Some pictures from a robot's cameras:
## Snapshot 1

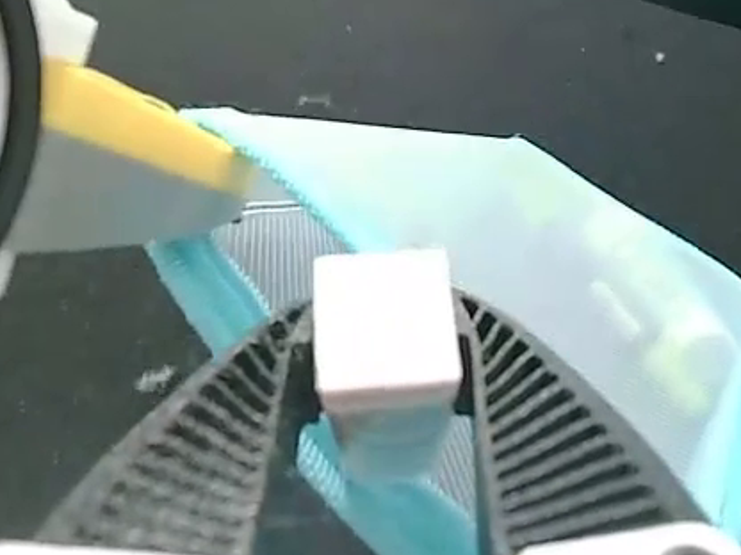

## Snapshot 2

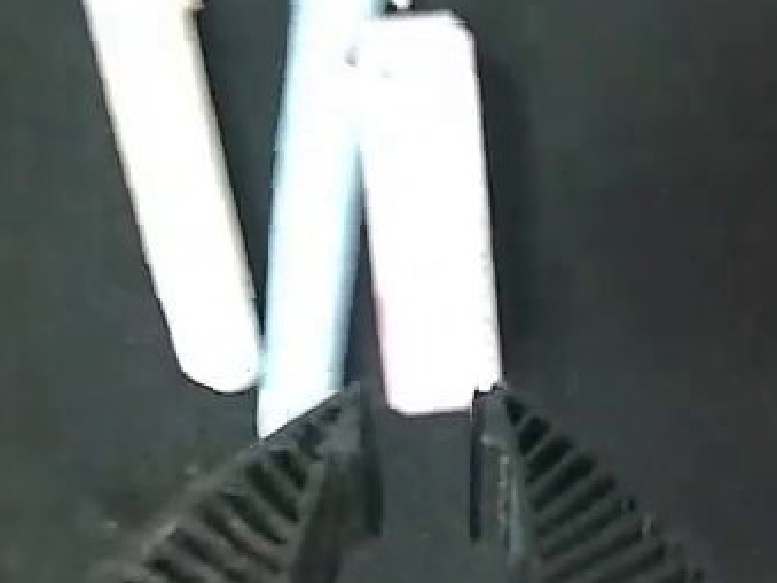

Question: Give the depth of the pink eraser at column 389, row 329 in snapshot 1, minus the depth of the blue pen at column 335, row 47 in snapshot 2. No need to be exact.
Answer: -5 cm

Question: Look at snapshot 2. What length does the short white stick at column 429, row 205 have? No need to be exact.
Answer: 6 cm

